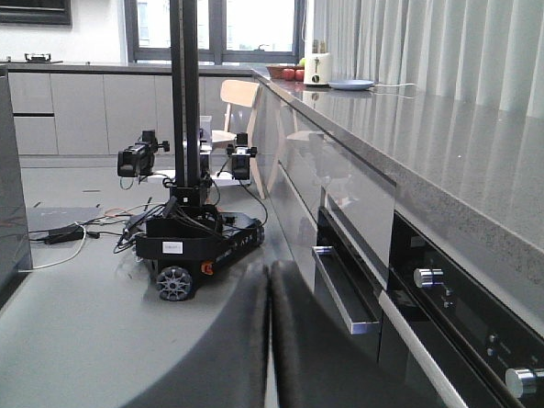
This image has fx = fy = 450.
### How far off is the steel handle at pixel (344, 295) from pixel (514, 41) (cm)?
89.2 cm

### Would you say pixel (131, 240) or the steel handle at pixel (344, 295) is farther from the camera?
pixel (131, 240)

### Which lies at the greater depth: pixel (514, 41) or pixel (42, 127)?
pixel (42, 127)

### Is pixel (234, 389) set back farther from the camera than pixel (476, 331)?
no

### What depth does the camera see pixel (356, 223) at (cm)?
100.7 cm

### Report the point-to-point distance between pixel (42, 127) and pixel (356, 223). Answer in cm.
362.8 cm

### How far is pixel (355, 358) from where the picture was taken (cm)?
7.6 cm

